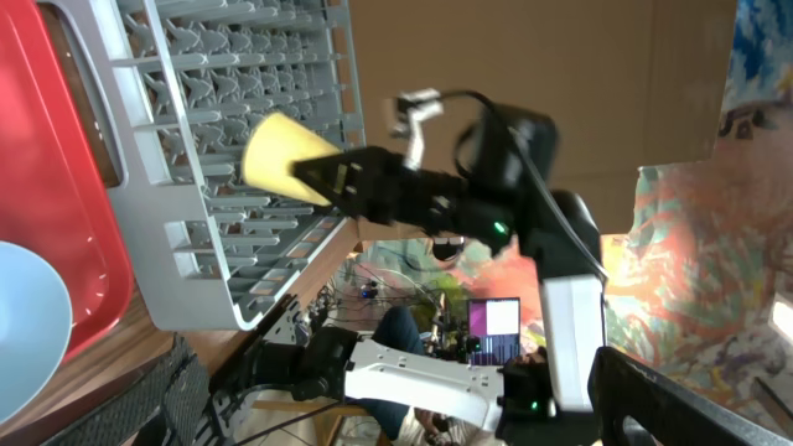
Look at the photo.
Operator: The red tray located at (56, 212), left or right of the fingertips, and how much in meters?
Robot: 0.27 m to the left.
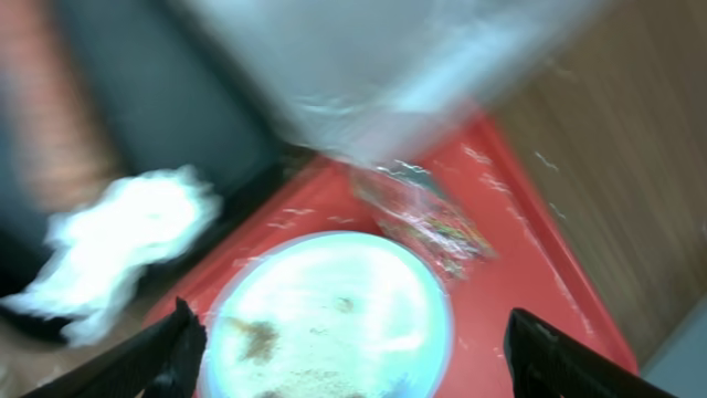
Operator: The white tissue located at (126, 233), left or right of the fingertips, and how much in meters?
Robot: 0.14 m to the left.
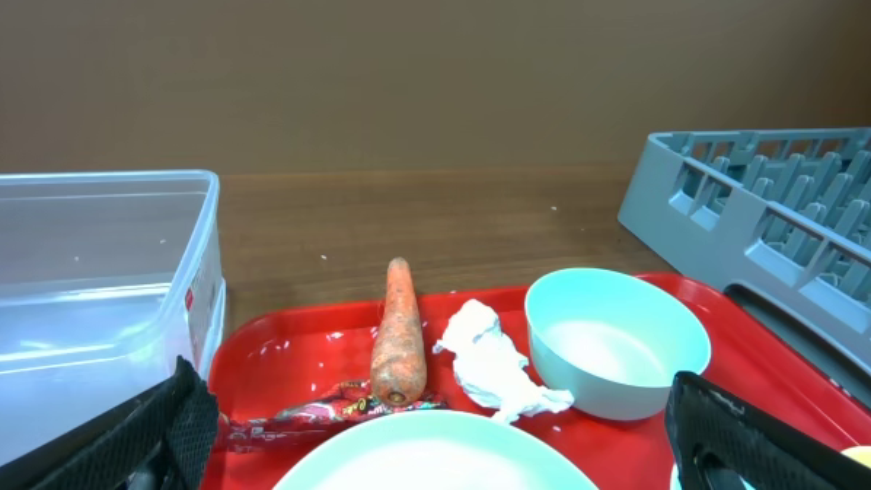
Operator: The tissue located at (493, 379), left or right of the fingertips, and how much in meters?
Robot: 0.03 m to the right.
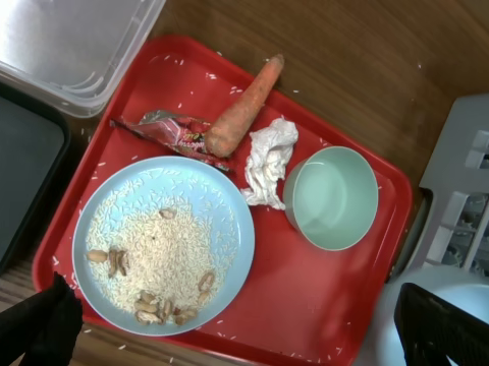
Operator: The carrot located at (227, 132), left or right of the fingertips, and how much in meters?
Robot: 0.01 m to the left.
